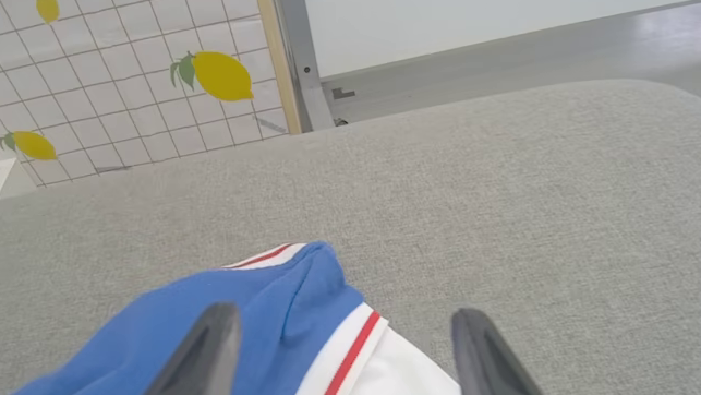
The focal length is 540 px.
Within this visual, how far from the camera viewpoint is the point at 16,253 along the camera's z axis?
33.4 cm

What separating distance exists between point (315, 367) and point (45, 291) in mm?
182

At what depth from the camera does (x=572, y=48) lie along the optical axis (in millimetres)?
1188

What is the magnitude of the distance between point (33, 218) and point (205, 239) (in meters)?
0.146

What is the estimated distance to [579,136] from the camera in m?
0.367

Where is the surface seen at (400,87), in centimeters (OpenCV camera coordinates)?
(10.4, -22.1, 114.2)

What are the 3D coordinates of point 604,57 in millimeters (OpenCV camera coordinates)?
(512, -278, 1143)

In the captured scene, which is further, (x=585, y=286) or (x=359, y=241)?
(x=359, y=241)

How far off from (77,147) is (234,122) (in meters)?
0.264

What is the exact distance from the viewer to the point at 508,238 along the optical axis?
29.2cm

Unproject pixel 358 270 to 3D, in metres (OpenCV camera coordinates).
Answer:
(0.005, 0.038, 0.284)

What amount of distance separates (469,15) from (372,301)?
90.7cm

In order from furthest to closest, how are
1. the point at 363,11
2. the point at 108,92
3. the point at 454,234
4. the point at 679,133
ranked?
the point at 363,11
the point at 108,92
the point at 679,133
the point at 454,234

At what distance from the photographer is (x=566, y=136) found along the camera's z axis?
36.8cm

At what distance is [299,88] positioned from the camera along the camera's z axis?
3.413 feet

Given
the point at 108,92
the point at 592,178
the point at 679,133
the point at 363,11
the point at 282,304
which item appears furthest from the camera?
the point at 363,11

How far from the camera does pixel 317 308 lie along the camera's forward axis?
0.235 metres

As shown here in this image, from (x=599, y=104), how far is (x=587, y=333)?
0.706 feet

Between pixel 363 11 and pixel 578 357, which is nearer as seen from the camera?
pixel 578 357

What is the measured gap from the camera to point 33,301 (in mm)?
294

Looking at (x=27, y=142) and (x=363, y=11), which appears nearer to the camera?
(x=27, y=142)

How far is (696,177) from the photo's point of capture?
0.326m
